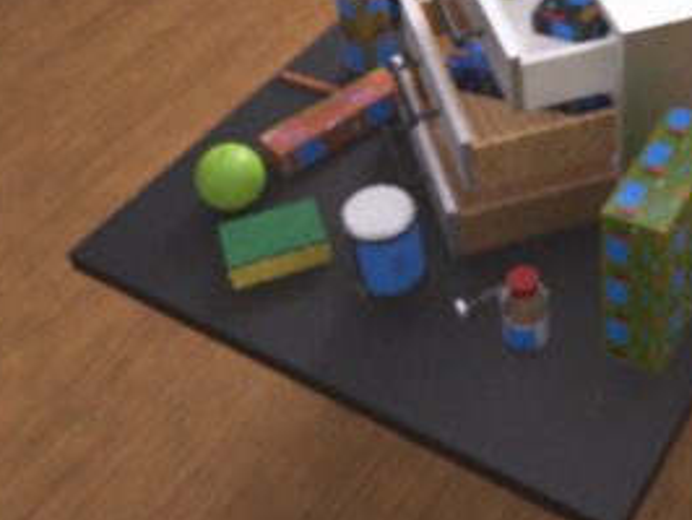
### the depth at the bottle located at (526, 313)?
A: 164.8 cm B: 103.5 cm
B

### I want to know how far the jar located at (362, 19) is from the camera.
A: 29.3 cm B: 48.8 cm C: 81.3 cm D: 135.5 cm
D

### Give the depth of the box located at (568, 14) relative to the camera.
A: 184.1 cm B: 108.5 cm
B

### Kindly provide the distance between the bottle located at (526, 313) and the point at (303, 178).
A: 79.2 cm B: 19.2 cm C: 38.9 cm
C

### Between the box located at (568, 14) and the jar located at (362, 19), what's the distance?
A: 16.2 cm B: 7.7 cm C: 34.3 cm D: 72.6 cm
C

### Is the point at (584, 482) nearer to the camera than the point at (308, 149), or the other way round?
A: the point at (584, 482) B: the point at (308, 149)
A

